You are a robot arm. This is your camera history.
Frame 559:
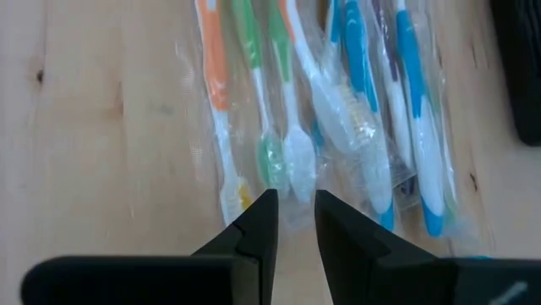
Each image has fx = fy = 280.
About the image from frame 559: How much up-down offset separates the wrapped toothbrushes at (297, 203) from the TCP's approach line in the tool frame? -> down by 0.016 metres
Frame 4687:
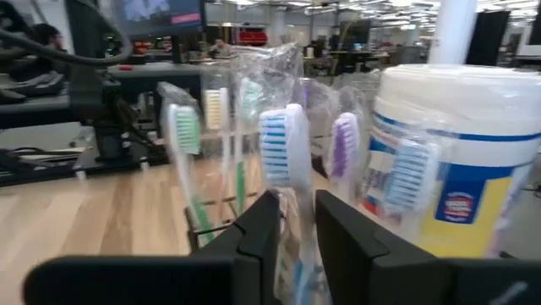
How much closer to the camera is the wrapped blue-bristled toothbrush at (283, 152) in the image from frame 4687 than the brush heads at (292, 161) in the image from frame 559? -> 0.044 metres
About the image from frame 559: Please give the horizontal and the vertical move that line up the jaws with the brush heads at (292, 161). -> left by 0.000 metres, then up by 0.004 metres
